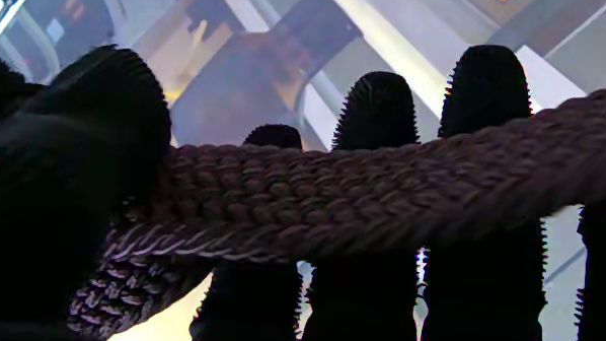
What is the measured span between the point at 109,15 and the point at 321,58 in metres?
0.45

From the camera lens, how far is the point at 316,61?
1.962ft

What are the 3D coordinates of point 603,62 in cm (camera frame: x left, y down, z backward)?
(-24.6, -8.8, -42.6)

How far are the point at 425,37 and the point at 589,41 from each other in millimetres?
151

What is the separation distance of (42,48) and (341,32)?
0.63 metres

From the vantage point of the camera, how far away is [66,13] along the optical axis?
0.97 meters

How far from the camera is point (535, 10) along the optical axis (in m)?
0.47

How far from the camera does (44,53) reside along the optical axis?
0.98m

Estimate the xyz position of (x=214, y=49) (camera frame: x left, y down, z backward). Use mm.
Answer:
(111, -155, -708)

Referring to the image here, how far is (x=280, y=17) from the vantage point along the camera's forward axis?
2.153 feet

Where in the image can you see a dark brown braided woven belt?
(488,181)

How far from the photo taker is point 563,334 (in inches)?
14.93

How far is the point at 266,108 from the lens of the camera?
618 millimetres

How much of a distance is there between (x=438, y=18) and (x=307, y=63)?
0.15 metres

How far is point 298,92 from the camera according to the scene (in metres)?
0.60
